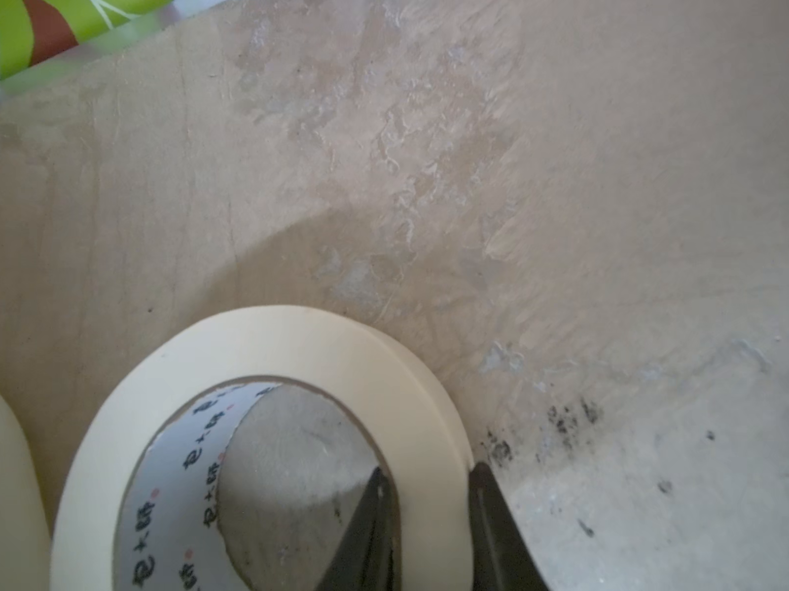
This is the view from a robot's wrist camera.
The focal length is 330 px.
Seen from my wrist camera, is the cream art tape roll above or below my line, and how far? Answer in a sentence. -> From the hand camera's perspective, the cream art tape roll is offset from the gripper centerline by 1.5 centimeters down.
If I wanted my jaws lined up with the cream art tape roll, how far would I slide sideways? Answer in a sentence. -> With respect to the gripper tips, the lateral displacement of the cream art tape roll is 8.6 centimeters left.
Depth to the cream art tape roll, please. Answer in a sentence. -> The cream art tape roll sits 9.7 centimeters from the camera.
